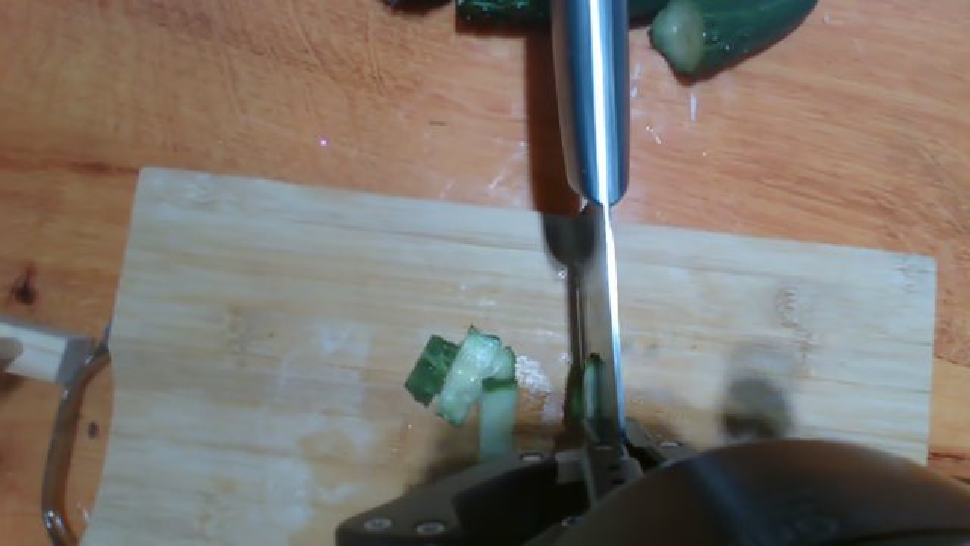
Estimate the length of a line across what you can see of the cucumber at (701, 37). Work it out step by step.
Physical size ≈ 5.7 cm
Edges: (652, 37), (784, 37)
Apparent size = 784 − 652 = 132 px
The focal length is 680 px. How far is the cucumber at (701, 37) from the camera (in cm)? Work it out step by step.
Depth = focal length × physical size ÷ apparent size = 680 × 5.7 ÷ 132 = 29.4 cm
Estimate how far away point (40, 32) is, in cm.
31.8
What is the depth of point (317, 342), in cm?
28.2
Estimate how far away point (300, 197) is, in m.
0.290
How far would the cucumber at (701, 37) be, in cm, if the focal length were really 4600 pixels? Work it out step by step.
Depth = focal length × physical size ÷ apparent size = 4600 × 5.7 ÷ 132 = 198.6 cm
